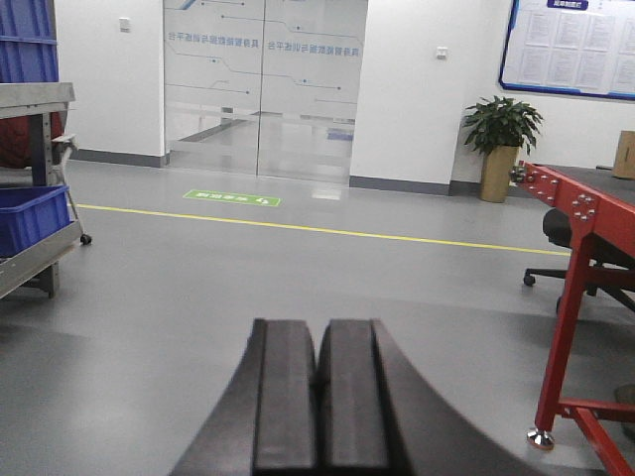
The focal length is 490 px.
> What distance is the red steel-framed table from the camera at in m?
1.40 m
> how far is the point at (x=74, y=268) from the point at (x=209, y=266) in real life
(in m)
0.64 m
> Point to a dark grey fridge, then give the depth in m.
no dark grey fridge in this image
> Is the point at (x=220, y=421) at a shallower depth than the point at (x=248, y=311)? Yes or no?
yes
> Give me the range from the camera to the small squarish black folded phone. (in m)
not visible
